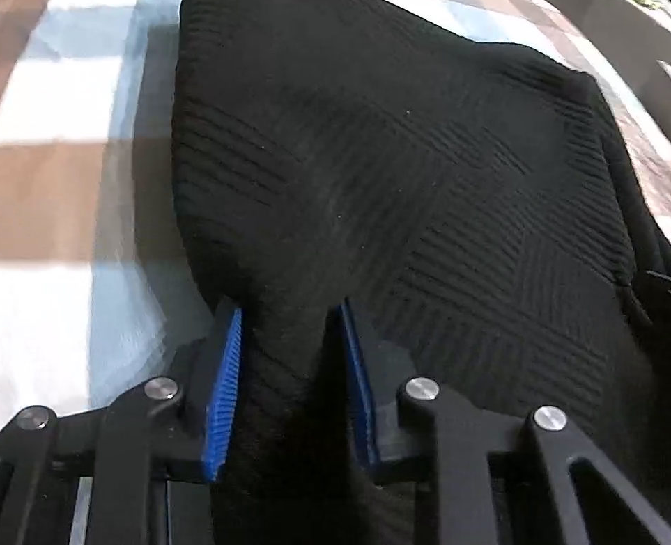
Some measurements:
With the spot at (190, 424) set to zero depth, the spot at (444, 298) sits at 3 inches.
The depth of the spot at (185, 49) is 6 inches.
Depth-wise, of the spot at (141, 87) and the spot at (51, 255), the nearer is the spot at (51, 255).
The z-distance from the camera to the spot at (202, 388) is 3 inches.
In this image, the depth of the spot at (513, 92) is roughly 9 inches.
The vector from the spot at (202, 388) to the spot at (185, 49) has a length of 6 inches.
